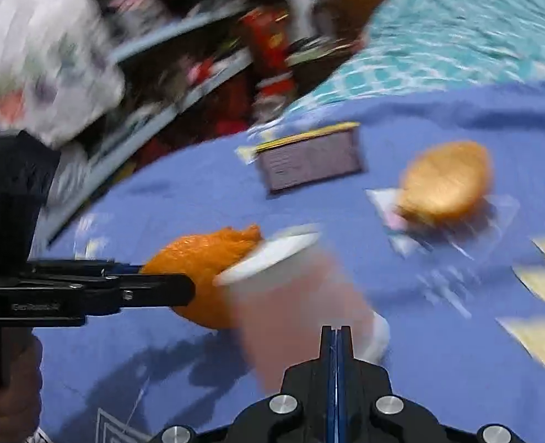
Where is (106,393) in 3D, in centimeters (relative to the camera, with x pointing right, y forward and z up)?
(-16.1, 25.9, -14.9)

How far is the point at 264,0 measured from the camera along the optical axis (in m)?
1.900

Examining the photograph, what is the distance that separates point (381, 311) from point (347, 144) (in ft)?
0.729

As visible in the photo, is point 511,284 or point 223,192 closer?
point 511,284

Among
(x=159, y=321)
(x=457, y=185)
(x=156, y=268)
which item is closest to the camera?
(x=156, y=268)

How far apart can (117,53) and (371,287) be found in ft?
4.616

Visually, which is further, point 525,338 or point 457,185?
point 457,185

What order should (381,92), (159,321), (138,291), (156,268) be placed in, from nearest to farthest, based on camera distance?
(138,291)
(156,268)
(159,321)
(381,92)

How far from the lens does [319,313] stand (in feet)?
0.519

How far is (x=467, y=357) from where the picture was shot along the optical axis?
0.547 ft

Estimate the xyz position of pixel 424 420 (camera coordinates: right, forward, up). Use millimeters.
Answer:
(33, 61, -45)

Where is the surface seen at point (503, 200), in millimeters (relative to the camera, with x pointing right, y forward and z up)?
(211, 263, 25)

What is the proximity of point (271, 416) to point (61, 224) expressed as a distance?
1157mm

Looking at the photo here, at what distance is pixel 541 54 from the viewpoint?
617 millimetres

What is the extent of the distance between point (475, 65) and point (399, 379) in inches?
32.61

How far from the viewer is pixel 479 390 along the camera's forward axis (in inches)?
5.78

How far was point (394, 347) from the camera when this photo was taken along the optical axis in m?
0.194

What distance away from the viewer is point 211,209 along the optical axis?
1.472ft

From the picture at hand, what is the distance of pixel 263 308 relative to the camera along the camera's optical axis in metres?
0.159

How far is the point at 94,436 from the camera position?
0.223 meters

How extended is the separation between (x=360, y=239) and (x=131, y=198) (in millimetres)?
498

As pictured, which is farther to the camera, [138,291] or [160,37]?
[160,37]

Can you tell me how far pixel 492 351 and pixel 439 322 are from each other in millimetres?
42
